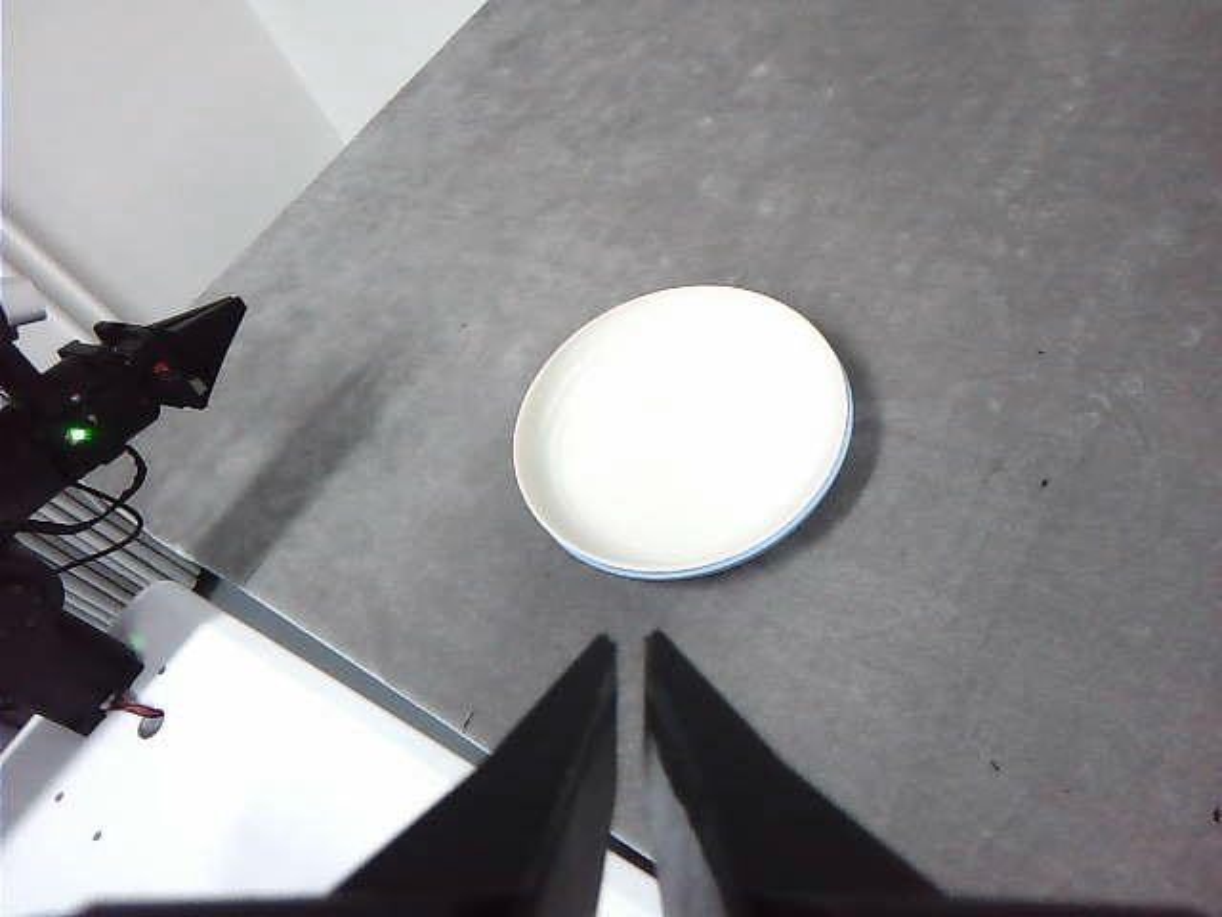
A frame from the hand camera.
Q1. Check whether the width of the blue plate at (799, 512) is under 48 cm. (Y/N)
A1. Y.

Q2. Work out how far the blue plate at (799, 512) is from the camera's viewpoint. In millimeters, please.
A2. 449 mm.

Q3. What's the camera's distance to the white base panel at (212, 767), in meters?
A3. 0.514 m.

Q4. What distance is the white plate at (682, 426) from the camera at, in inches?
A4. 20.8 in.

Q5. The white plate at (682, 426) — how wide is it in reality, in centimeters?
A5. 19.9 cm.

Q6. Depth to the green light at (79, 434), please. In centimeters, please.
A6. 49.1 cm.

